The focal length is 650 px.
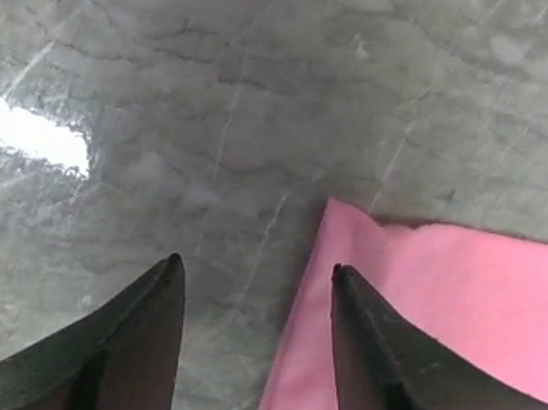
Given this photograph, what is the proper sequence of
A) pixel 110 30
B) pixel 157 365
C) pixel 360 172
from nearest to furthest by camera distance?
pixel 157 365, pixel 110 30, pixel 360 172

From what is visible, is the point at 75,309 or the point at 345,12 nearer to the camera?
the point at 345,12

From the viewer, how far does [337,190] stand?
16.5 centimetres

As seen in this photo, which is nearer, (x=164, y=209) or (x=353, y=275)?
(x=353, y=275)

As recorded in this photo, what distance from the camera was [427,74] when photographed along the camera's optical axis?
156 millimetres

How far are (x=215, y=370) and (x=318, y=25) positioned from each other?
0.096 metres

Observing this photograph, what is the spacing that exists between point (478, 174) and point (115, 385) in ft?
0.367

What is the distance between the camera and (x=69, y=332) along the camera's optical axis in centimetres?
10.0

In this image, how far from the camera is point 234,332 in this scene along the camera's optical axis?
177 millimetres

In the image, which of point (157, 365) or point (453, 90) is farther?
point (453, 90)

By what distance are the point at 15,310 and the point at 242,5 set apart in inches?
3.73

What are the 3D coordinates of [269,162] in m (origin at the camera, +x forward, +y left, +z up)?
(0.160, 0.001, 0.010)

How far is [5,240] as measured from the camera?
0.159 meters

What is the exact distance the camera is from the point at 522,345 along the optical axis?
18.8cm

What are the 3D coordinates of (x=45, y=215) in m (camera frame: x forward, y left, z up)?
(0.158, 0.055, -0.003)

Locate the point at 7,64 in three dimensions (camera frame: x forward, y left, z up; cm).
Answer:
(14.3, 5.9, 3.1)

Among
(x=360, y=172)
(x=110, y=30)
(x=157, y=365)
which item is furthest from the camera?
(x=360, y=172)

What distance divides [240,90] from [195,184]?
0.025 metres

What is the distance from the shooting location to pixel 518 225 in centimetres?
17.5

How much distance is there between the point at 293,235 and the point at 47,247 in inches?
2.41

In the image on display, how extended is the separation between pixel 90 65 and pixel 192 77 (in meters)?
0.023

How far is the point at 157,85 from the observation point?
14.9 cm

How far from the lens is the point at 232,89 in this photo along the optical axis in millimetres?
152
